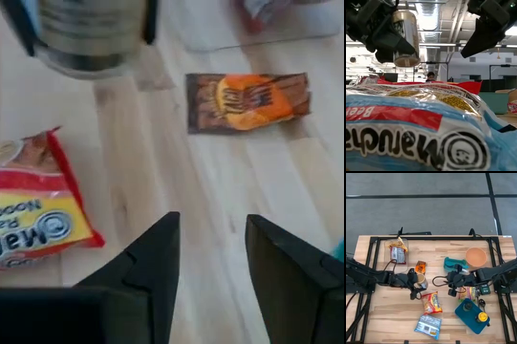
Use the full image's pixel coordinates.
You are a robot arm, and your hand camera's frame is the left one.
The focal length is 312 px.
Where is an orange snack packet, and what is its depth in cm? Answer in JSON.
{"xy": [247, 99], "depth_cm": 32.0}
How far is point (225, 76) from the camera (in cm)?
33.8
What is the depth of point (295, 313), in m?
0.068
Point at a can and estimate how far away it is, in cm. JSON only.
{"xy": [91, 34], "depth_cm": 14.3}
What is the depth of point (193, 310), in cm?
22.7
